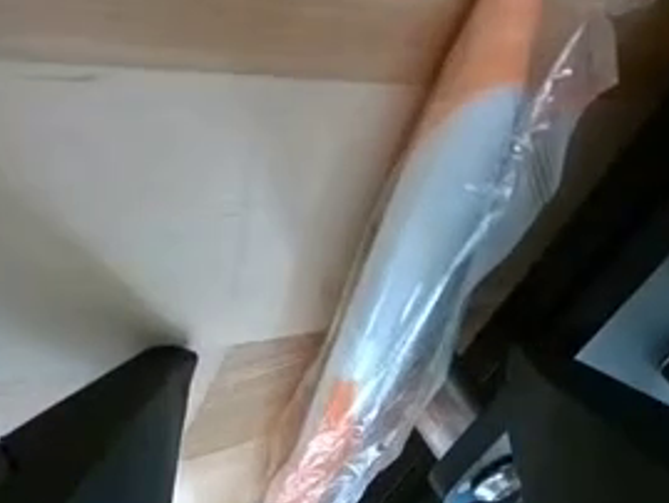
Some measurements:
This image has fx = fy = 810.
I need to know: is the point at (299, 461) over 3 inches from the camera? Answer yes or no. Yes.
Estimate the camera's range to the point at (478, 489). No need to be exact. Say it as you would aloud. Five inches.
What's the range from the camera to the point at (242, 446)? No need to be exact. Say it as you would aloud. Five inches.
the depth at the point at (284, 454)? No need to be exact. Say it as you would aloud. Five inches.
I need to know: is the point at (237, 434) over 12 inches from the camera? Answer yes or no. No.
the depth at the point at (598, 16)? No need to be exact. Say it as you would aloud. Four inches.
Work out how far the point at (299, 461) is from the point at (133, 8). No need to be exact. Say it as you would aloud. Four inches.
